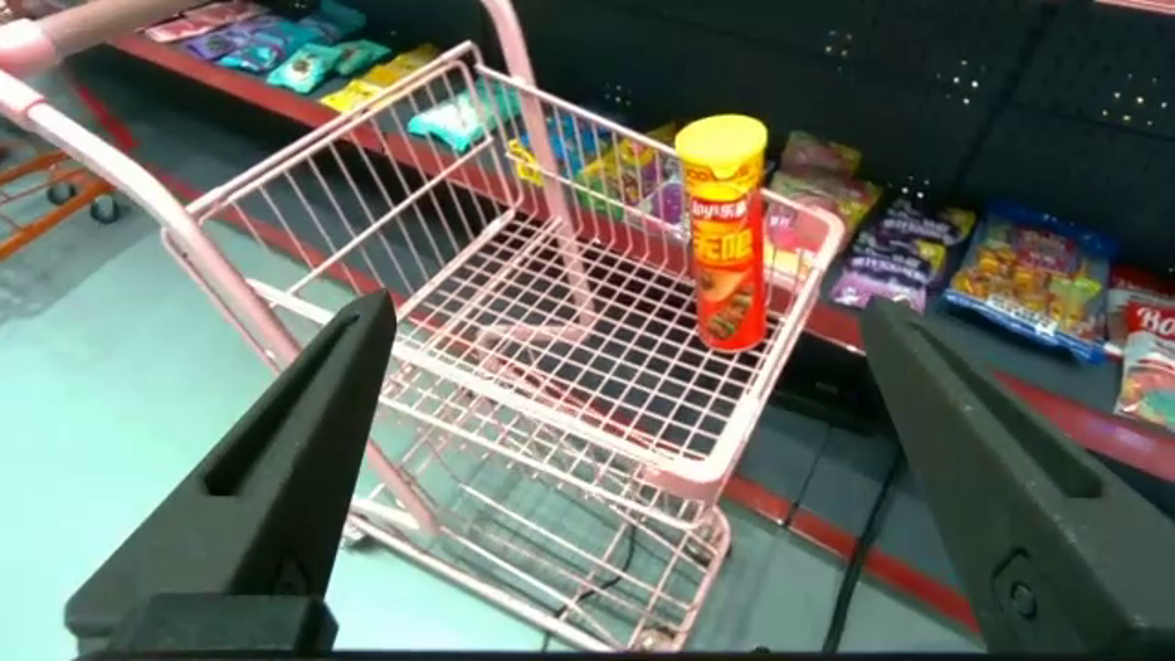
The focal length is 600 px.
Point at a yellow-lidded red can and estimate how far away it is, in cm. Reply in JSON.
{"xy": [720, 144], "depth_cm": 44.8}
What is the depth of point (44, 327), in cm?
142.9
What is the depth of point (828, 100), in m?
0.858
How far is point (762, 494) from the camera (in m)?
1.002
